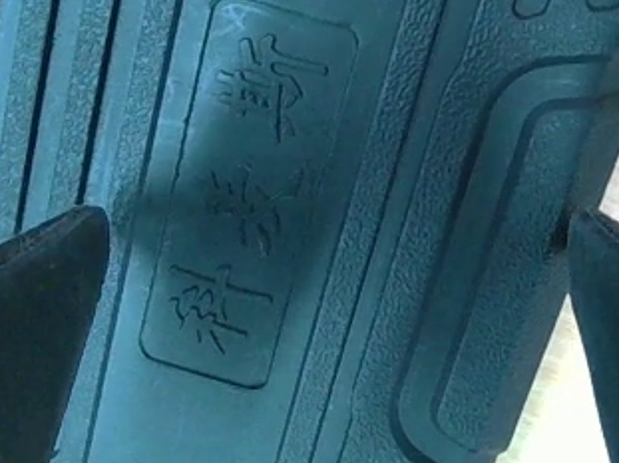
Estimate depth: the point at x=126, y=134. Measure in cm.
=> 15.4 centimetres
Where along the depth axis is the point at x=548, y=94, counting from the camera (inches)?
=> 5.4 inches
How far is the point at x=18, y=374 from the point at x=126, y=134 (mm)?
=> 52 millimetres
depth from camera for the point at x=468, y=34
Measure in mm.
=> 136 millimetres
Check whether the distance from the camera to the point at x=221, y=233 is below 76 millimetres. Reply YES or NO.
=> NO
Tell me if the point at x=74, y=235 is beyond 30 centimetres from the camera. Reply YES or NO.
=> NO
